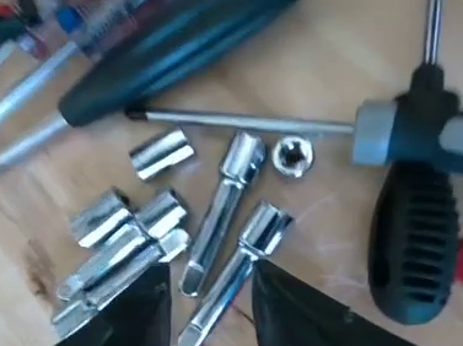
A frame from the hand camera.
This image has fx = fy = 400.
Would the long silver shaft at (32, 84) have to shift left in the image to move horizontally toward the ribbed black handle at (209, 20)?
no
If the ribbed black handle and the long silver shaft were both pushed leftward across the camera's view, which of the long silver shaft or the ribbed black handle would be in the lead?
the long silver shaft
